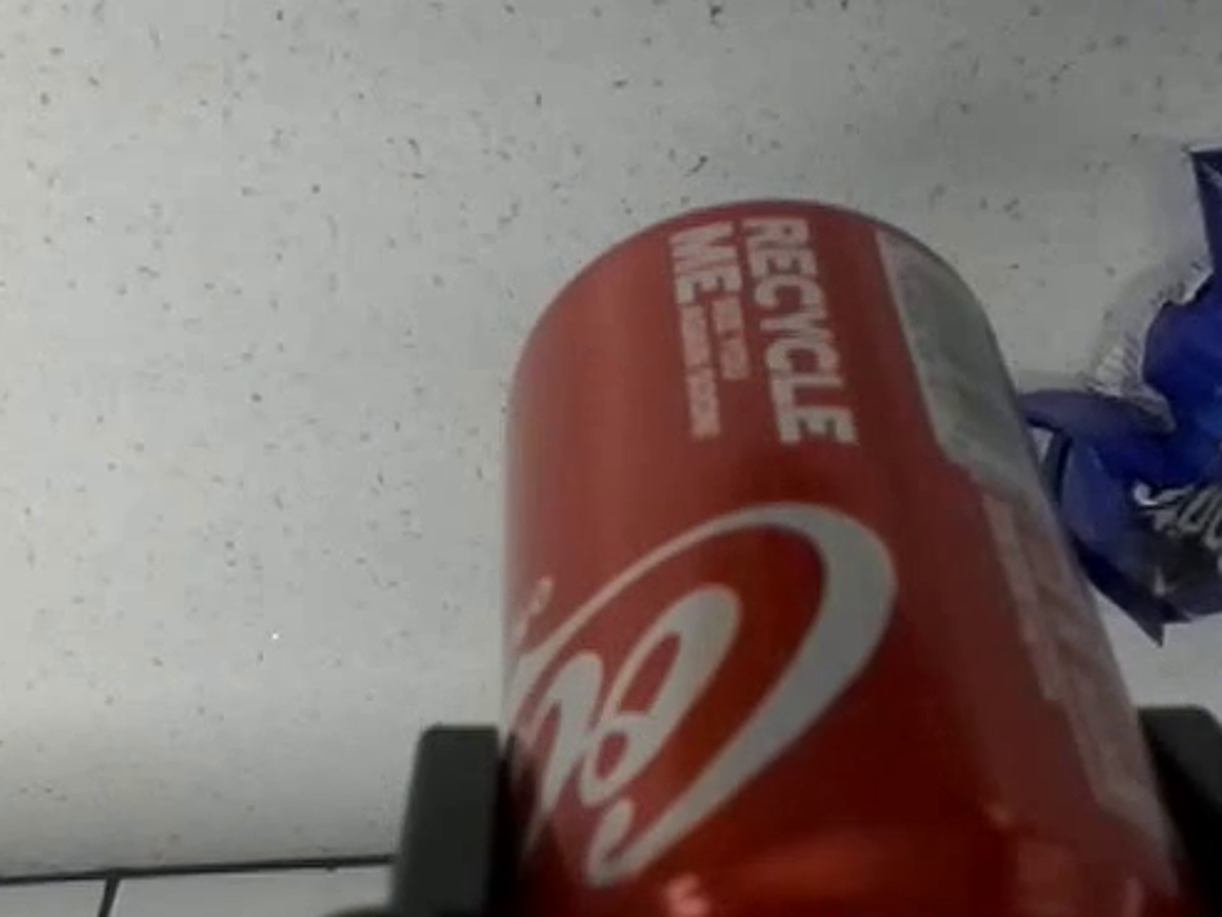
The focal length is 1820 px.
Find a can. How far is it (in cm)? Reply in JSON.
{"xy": [853, 893], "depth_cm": 11.7}
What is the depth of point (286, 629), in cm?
59.1
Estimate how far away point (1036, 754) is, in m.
0.126
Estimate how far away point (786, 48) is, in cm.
45.3
